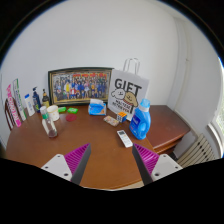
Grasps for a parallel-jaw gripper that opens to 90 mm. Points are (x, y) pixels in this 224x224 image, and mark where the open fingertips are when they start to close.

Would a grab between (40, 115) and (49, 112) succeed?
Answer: Yes

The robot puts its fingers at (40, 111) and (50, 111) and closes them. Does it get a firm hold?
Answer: Yes

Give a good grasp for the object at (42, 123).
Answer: [[39, 115], [49, 111]]

